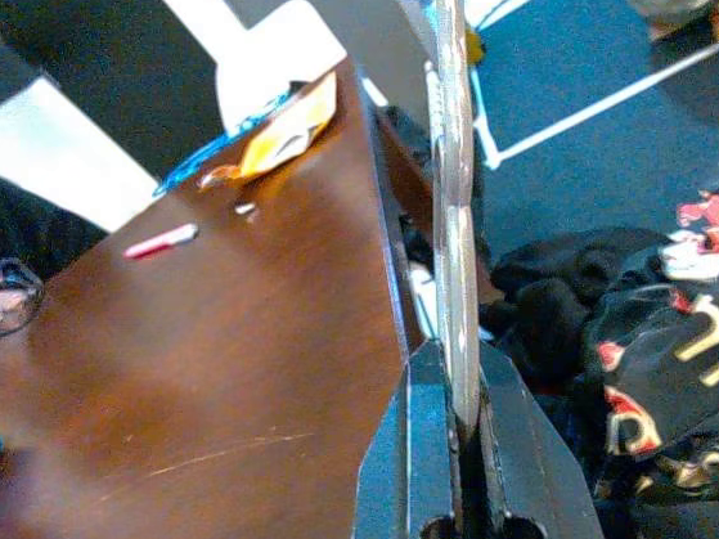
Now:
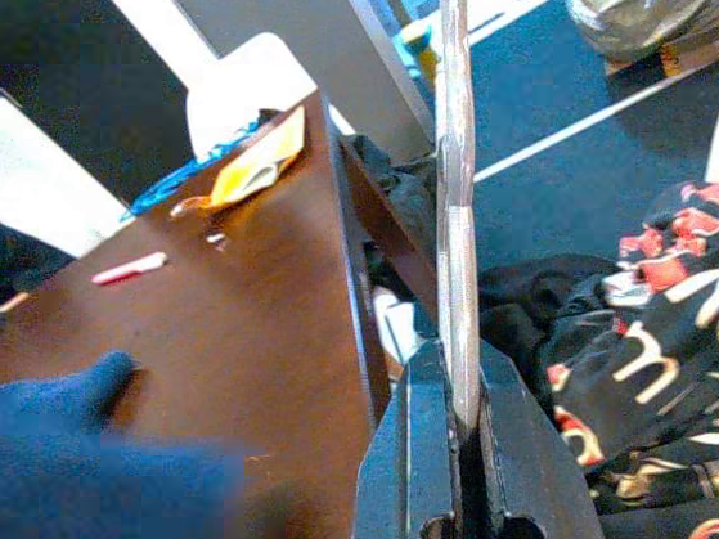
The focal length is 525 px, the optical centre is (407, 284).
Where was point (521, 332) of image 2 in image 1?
[564, 309]
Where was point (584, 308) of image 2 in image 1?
[636, 282]
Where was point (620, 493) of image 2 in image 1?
[680, 482]
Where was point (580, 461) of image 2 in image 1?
[633, 447]
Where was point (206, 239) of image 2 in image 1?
[236, 210]
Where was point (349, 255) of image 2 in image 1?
[385, 224]
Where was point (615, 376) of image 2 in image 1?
[679, 355]
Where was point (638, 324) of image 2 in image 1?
[707, 298]
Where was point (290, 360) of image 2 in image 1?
[323, 334]
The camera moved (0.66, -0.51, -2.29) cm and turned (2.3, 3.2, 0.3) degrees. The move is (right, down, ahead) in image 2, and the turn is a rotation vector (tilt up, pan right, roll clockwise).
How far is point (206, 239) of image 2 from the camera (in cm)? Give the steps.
Match in image 1: (236, 210)
Lens distortion: small
With the camera's turn undone = (236, 210) rotated by (-2.3, -3.2, -0.3) degrees = (204, 231)
Shift in y = 231 - 239 = -8 px, too small to triangulate
Depth ≈ 52.4 cm
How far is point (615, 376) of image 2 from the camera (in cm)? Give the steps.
Match in image 1: (679, 355)
Lens distortion: small
With the camera's turn undone = (679, 355) rotated by (-2.3, -3.2, -0.3) degrees = (645, 373)
Shift in x = 645 - 615 = 30 px
Pixels from centre = 645 - 407 = 238 px
Depth = (focal length × move right - pixels from centre × move ahead) / shift = (525 × 0.66 - 238 × (-2.29)) / 30 = (346.5 - (-545.02)) / 30 = 891.52 / 30 = 29.7 cm
